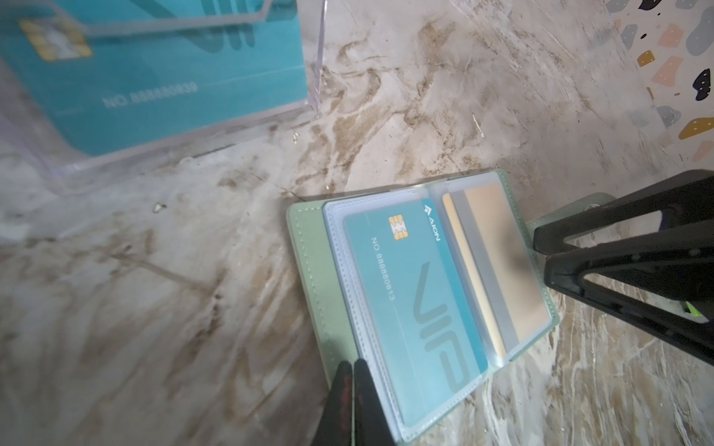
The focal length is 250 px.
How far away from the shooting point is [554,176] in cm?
21.9

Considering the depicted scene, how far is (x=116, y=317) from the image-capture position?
0.266 feet

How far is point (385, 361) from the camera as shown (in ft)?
0.337

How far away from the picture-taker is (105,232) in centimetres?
8.5

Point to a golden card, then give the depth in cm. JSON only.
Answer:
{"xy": [498, 254], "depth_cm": 14.7}

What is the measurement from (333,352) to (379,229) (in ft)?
0.173

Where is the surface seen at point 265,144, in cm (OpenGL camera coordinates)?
(-4.0, 3.9, -11.6)

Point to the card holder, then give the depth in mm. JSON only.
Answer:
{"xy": [309, 247], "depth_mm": 104}

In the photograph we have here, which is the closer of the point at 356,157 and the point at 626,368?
the point at 356,157

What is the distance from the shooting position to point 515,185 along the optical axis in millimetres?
191

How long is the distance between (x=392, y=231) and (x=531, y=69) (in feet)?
0.854

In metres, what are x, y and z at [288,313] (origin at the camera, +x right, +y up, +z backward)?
(-0.026, -0.030, -0.103)

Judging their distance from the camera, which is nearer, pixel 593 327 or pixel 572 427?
pixel 572 427

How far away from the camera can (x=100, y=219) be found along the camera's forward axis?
0.085m

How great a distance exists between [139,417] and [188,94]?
101mm

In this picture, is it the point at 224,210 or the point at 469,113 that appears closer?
the point at 224,210

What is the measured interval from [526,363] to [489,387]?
3.5 centimetres

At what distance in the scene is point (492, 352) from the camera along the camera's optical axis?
0.127m

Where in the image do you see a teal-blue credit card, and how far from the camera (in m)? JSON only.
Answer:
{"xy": [409, 294], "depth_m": 0.115}

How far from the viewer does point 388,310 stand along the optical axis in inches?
4.29
